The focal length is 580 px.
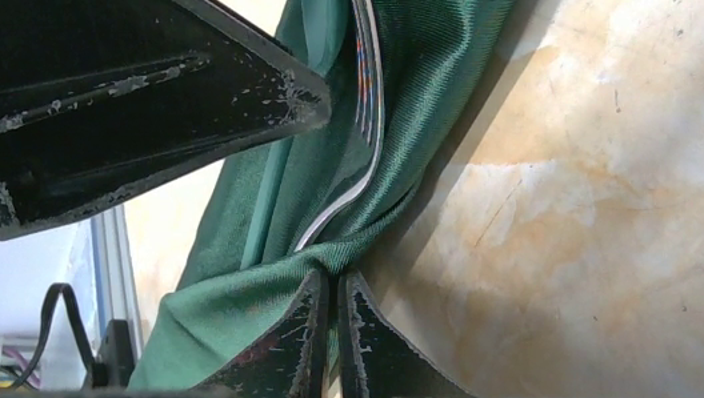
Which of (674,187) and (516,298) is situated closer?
(674,187)

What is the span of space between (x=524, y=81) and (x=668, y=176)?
0.04 m

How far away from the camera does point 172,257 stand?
0.32 m

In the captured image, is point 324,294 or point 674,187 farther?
point 324,294

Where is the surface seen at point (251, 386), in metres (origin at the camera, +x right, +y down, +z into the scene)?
(-0.014, 0.025, 0.077)

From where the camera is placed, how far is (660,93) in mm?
99

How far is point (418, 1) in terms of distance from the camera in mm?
133

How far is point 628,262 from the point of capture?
0.325 feet

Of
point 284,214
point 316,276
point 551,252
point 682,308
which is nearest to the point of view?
point 682,308

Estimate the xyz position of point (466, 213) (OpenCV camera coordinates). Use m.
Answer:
(0.026, 0.003, 0.133)

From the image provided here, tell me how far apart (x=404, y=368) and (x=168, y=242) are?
0.26 m

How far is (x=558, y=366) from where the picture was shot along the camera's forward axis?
0.11m

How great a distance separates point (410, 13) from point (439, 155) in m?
0.04

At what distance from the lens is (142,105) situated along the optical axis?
0.13 meters

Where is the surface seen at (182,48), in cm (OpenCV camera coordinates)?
(-3.7, -3.3, 12.7)

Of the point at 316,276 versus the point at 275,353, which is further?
the point at 316,276

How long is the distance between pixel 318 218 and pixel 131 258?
0.27m

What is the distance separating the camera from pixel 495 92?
13.1cm

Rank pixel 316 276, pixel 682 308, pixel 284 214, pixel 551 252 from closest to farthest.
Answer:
pixel 682 308 < pixel 551 252 < pixel 316 276 < pixel 284 214

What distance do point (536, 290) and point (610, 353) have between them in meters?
0.02

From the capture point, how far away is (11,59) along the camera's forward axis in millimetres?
111

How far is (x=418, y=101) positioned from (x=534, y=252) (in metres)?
0.04

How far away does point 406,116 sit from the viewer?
13.5cm
